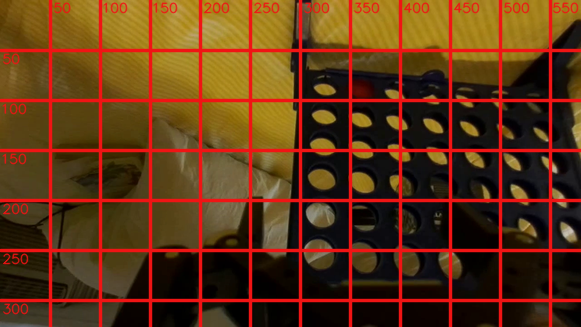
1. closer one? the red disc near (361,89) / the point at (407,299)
the point at (407,299)
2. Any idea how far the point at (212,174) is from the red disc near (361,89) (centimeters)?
28.0 cm
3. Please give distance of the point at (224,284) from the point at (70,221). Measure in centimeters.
76.3 cm
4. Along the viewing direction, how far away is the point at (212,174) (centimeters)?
50.8 cm
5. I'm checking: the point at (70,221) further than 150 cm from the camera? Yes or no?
no
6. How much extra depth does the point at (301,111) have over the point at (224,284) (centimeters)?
18.4 cm
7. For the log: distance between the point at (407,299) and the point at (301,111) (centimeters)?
22.7 cm
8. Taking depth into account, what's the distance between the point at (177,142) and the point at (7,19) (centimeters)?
22.0 cm
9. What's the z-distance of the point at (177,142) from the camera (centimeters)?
48.1 cm
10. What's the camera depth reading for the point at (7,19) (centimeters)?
33.7 cm
